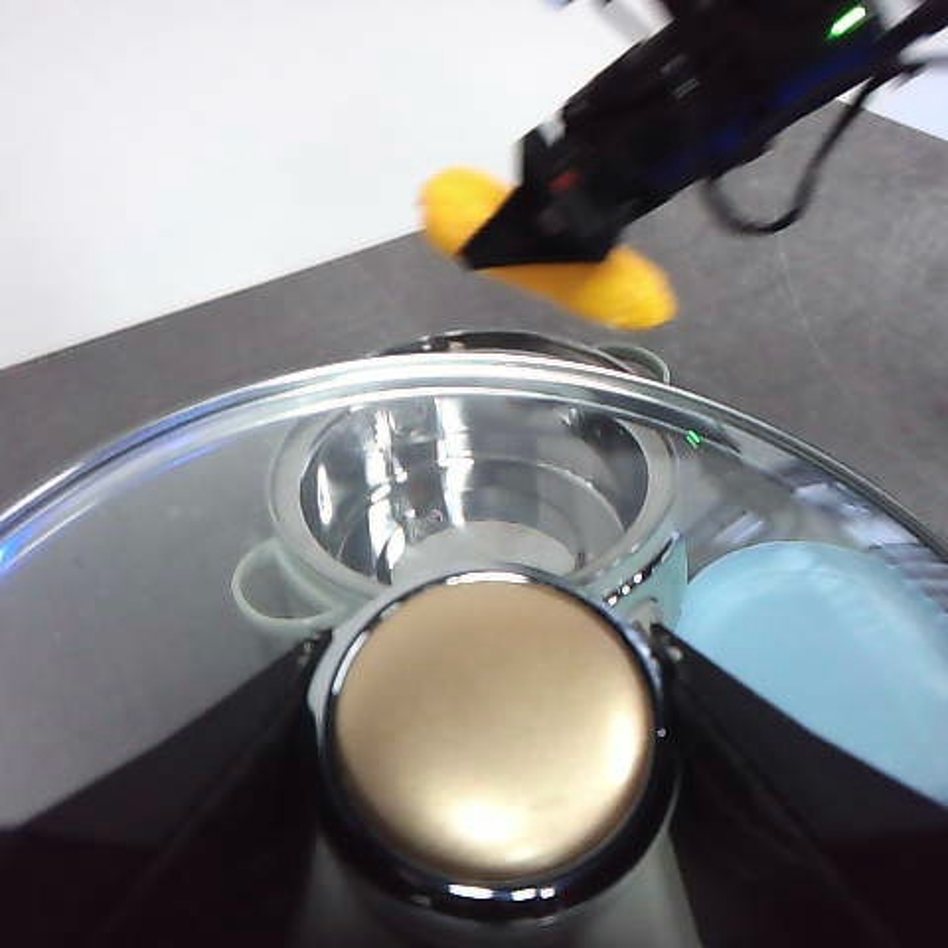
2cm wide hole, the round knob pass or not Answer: No
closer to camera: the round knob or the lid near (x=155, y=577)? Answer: The round knob
